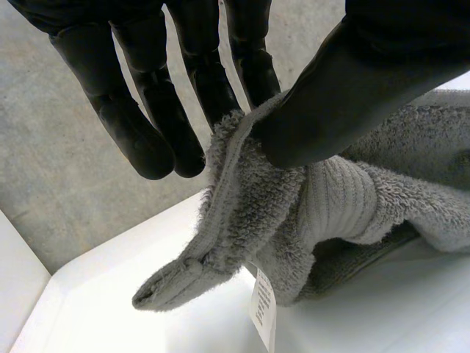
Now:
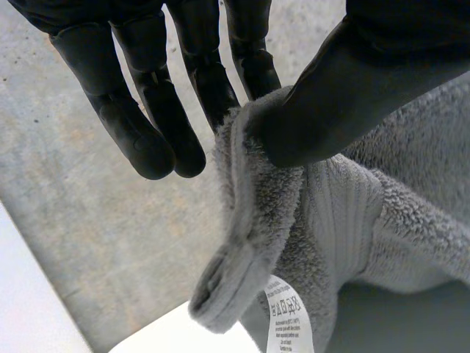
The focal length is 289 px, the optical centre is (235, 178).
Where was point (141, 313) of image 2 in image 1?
[92, 235]
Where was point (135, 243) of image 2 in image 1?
[85, 169]
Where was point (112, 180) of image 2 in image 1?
[58, 104]
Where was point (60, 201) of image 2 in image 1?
[1, 121]
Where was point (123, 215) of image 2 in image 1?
[71, 140]
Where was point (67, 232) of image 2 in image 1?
[11, 155]
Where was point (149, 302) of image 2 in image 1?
[100, 225]
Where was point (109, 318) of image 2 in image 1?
[60, 238]
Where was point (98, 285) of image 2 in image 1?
[47, 208]
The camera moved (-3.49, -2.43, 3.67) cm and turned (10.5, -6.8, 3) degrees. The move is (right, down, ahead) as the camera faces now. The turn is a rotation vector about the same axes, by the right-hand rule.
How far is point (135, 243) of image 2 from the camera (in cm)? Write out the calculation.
In image 1: (85, 169)
Lens distortion: small
Without the rotation = (85, 169) rotated by (-10.5, 6.8, -3) degrees = (126, 228)
Shift in y = 228 - 243 = -15 px
Pixels from centre = 228 - 178 = 50 px
Depth = (focal length * move down - pixels from centre * move ahead) / shift = (289 * (-2.43) - 50 * 3.67) / (-15) = (-702.27 - 183.5) / (-15) = -885.77 / (-15) = 59.1 cm
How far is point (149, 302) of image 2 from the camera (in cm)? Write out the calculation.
In image 1: (100, 225)
Lens distortion: small
Without the rotation = (100, 225) rotated by (-10.5, 6.8, -3) degrees = (138, 284)
Shift in y = 284 - 302 = -18 px
Pixels from centre = 284 - 178 = 106 px
Depth = (focal length * move down - pixels from centre * move ahead) / shift = (289 * (-2.43) - 106 * 3.67) / (-18) = (-702.27 - 389.02) / (-18) = -1091.29 / (-18) = 60.6 cm
